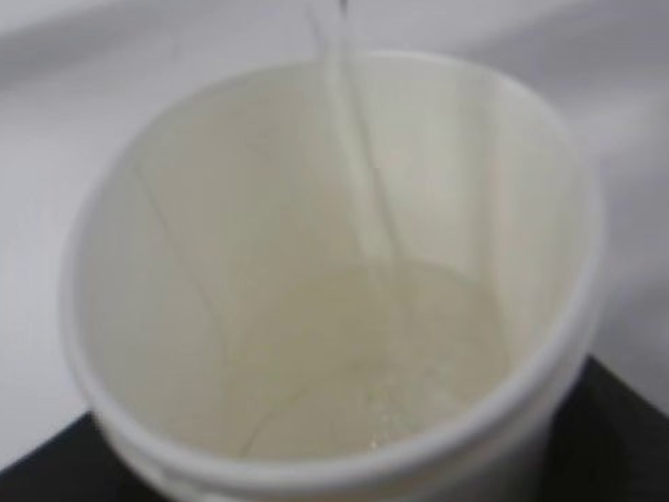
Could you estimate how far the surface at (643, 333) is from the camera (m)?
=> Approx. 0.177 meters.
Distance of the surface at (250, 6) from the lens (m)?
=> Approx. 0.377 meters.
Work out how far the surface at (643, 333) is from the surface at (109, 75). Use m.
=> Approx. 0.299 meters.
Compute the depth of the surface at (306, 17) in camera coordinates. Use m.
=> Approx. 0.352 meters.
